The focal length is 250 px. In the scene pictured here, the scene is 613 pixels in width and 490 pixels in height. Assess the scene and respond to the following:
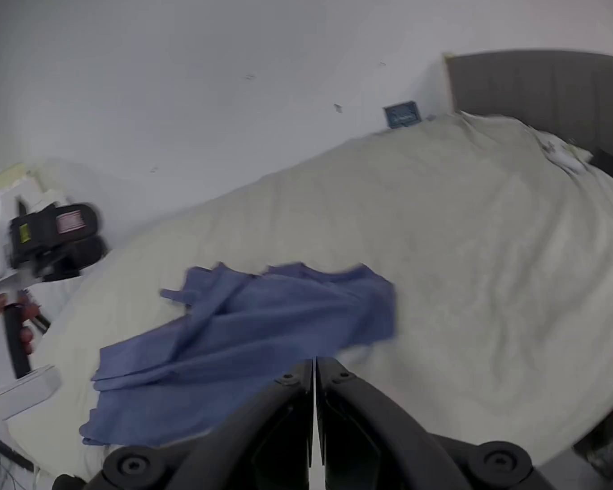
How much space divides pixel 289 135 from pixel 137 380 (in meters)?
1.136

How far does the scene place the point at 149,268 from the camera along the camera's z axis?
72.2 centimetres

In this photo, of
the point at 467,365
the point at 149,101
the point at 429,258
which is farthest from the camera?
the point at 149,101

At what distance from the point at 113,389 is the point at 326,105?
50.56 inches

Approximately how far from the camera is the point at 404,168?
66.5 centimetres

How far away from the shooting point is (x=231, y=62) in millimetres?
952

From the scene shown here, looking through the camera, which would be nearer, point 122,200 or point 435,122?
point 435,122

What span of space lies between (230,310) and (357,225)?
29.7 cm

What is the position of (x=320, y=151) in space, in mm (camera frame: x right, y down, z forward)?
(66, -465, 1207)

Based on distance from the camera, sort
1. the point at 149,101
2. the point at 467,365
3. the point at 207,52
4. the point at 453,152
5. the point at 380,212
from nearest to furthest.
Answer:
the point at 467,365, the point at 380,212, the point at 453,152, the point at 207,52, the point at 149,101

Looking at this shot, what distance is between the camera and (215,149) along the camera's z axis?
1.157 metres

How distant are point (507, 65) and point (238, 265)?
3.536 feet

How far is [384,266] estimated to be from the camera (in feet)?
1.289

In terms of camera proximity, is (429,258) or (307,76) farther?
(307,76)

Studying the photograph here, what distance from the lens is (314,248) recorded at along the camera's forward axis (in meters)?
0.503

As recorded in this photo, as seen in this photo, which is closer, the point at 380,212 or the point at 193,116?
the point at 380,212

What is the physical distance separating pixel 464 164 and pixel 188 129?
46.53 inches

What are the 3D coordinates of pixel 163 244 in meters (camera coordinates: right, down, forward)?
(-0.535, -0.003, 0.861)

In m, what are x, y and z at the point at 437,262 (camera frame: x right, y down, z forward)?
(0.201, 0.026, 0.358)

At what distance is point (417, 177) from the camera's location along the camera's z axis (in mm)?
596

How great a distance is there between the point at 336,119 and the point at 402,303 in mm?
1061

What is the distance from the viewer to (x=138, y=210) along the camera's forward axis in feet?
4.165

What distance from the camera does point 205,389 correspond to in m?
0.304
